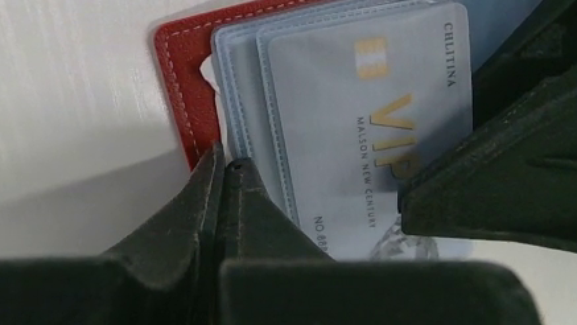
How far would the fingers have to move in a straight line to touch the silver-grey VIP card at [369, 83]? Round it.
About 0.04 metres.
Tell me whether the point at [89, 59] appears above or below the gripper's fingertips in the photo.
Above.
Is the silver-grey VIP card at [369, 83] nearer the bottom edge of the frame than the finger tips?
No.
